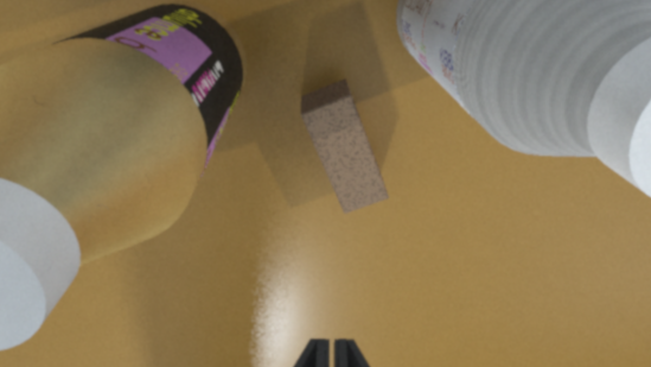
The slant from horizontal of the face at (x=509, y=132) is 66°.
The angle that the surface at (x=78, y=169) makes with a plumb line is 26°.
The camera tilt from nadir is 28°.
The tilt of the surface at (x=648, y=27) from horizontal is 66°.
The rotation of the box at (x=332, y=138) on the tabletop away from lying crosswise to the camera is 69°.
